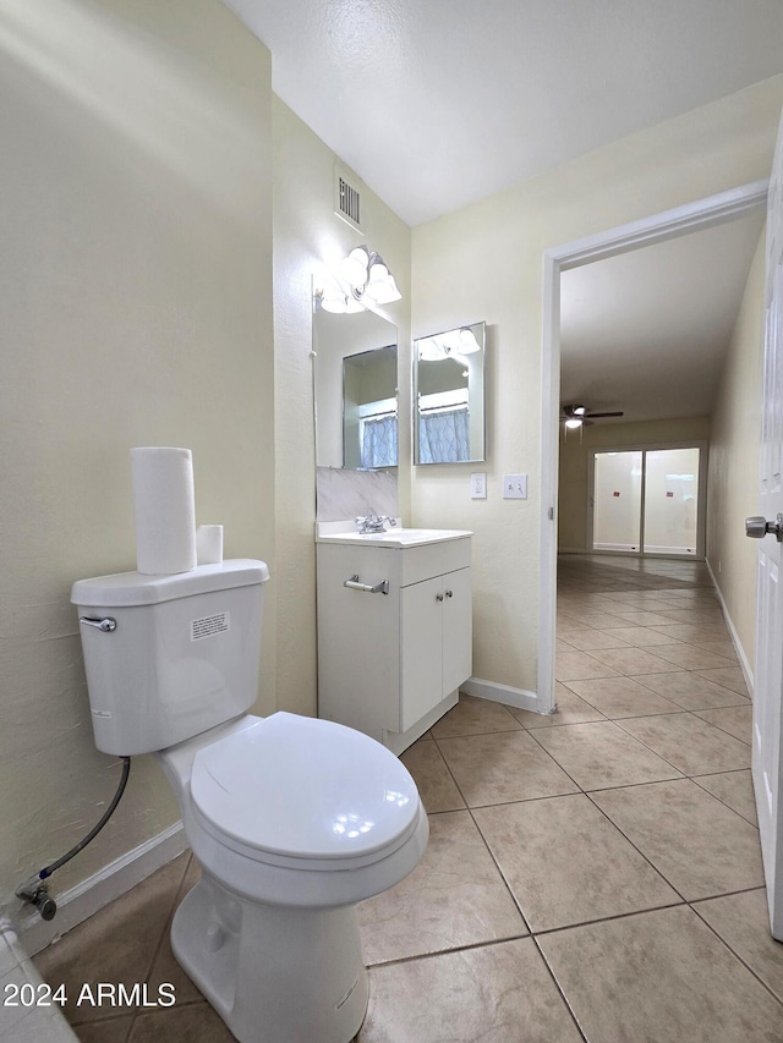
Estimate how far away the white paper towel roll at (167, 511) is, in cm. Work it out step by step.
Endpoints: (160, 447), (167, 576)
Physical size ~ 27.8 cm
Size in pixels = sqrt((167 - 160)**2 + (576 - 447)**2) = 129 px
Focal length ~ 450 px
Distance = focal length * physical size / size in pixels = 450 * 27.8 / 129 = 97.0 cm
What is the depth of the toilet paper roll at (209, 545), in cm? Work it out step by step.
Endpoints: (209, 524), (209, 564)
Physical size ~ 9.9 cm
Size in pixels = 564 - 524 = 40 px
Distance = focal length * physical size / size in pixels = 450 * 9.9 / 40 = 111.4 cm
